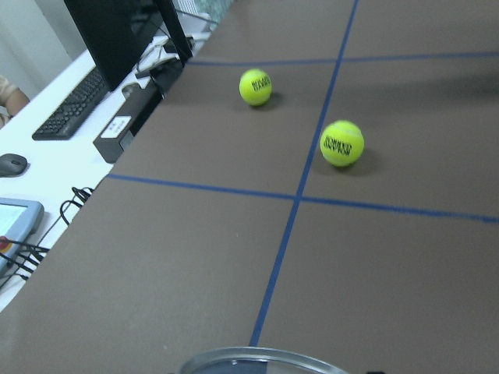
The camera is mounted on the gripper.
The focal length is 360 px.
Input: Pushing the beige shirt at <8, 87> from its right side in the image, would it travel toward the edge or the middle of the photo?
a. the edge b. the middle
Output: a.
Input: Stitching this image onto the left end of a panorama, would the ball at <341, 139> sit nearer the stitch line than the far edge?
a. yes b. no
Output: a.
